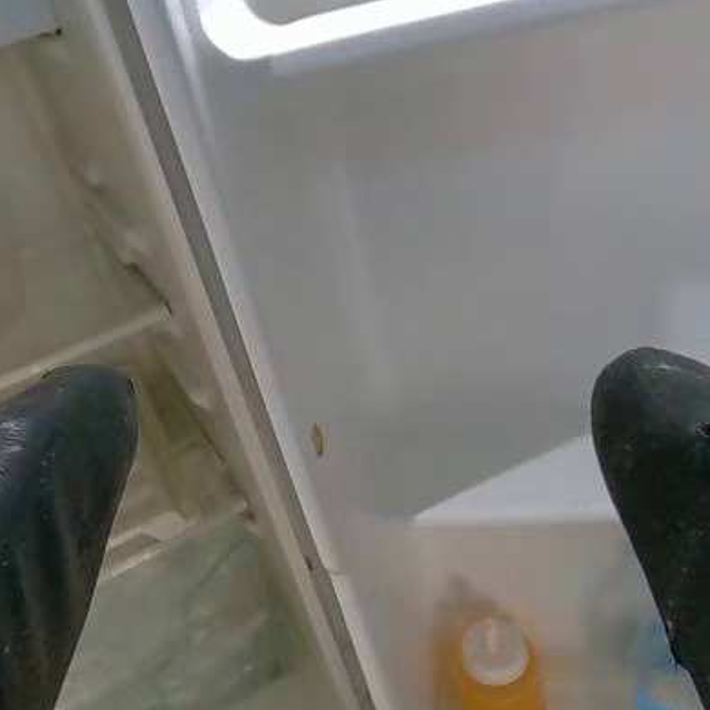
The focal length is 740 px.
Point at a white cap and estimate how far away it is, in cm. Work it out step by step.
Pixel: (496, 654)
Edges: (496, 618), (496, 685)
Span in pixels = 685 - 618 = 67 px
Real span ≈ 3.7 cm
Distance from the camera = focal length × real span / span in pixels = 740 × 3.7 / 67 = 40.9 cm
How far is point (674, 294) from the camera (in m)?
0.301
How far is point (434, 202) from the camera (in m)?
0.293
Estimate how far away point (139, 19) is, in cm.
20.5
